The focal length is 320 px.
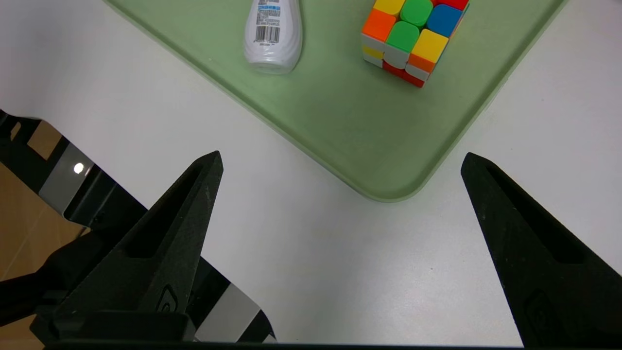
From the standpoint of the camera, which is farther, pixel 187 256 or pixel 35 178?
pixel 35 178

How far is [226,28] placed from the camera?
0.966 ft

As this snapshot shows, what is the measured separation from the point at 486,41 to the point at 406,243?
0.175 m

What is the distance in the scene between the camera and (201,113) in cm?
30.2

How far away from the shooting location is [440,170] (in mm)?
259

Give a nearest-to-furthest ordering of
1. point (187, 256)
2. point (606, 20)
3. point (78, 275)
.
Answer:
1. point (187, 256)
2. point (606, 20)
3. point (78, 275)

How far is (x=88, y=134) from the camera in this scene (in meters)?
0.329

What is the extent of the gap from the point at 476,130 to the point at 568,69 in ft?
0.261

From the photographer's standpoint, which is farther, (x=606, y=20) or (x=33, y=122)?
(x=33, y=122)

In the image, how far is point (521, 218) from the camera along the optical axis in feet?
0.260

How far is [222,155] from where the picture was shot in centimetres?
29.7

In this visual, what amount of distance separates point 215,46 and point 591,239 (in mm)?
354

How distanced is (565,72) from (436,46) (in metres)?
0.120

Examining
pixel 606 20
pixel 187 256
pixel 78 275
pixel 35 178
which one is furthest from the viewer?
pixel 35 178

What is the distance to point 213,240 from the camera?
300 millimetres

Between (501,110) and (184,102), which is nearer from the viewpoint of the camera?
(501,110)

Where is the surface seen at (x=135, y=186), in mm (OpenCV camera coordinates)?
(-180, 9, 317)

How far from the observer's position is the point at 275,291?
288 mm

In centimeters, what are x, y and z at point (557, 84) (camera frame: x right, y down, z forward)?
(18.9, -7.2, 24.2)

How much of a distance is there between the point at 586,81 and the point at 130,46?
0.406 m

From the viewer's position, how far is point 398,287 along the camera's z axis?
0.266 meters

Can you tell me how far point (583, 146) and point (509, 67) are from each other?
0.082m

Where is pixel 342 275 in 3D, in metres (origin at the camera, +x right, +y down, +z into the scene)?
(0.026, 0.086, 0.275)
